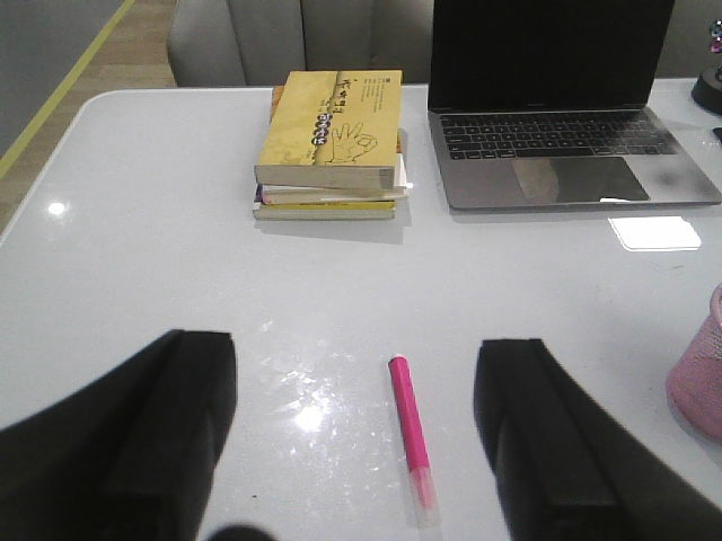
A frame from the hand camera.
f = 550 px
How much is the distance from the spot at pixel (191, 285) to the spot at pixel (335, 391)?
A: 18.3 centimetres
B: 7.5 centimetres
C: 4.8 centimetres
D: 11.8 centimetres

A

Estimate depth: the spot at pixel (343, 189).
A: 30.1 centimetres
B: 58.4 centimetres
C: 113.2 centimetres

B

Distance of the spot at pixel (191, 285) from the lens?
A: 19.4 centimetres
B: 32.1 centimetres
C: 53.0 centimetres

C

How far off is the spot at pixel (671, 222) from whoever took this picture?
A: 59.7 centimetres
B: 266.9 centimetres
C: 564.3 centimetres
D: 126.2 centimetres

A

